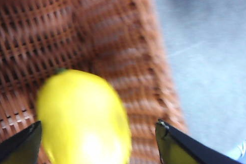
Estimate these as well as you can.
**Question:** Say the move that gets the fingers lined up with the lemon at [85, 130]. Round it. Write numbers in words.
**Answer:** left one centimetre / up zero centimetres

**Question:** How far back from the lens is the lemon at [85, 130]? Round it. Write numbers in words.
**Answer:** thirteen centimetres

